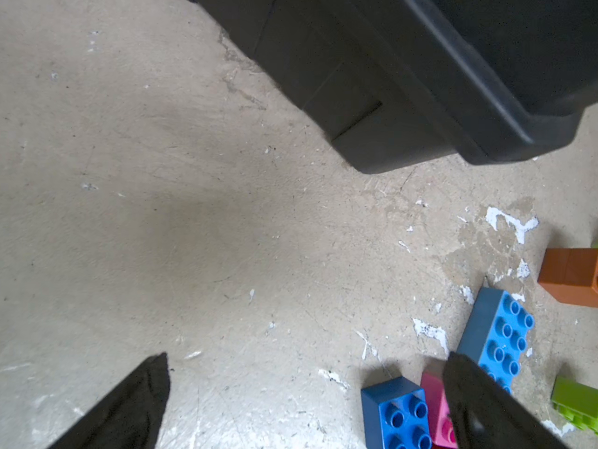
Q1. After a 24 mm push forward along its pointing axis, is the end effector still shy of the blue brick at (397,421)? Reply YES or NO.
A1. YES

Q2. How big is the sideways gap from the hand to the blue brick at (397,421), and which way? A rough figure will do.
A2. right 47 mm

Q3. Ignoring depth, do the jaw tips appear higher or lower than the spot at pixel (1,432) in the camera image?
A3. higher

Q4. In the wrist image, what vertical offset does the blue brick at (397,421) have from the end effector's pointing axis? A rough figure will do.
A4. down 93 mm

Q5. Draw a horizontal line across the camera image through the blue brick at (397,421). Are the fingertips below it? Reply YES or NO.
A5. NO

